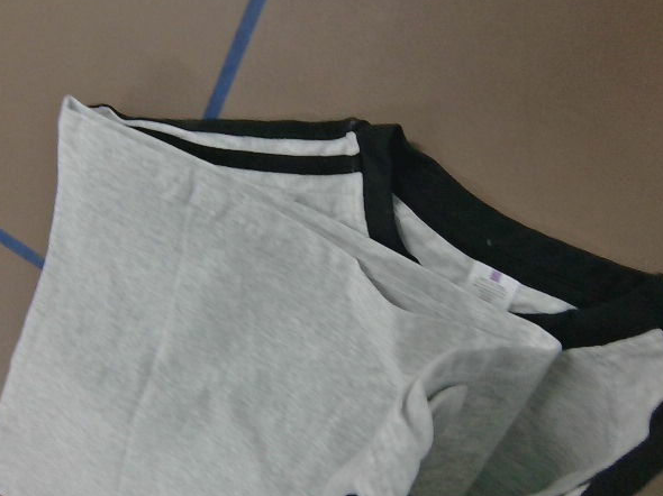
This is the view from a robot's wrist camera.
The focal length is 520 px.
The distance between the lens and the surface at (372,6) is 28.7 centimetres.
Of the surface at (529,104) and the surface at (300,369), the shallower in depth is the surface at (529,104).
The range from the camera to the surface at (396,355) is 30.4 centimetres.
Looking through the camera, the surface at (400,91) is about 28.8 centimetres away.
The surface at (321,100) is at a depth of 30.2 centimetres.
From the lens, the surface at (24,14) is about 35.7 centimetres away.
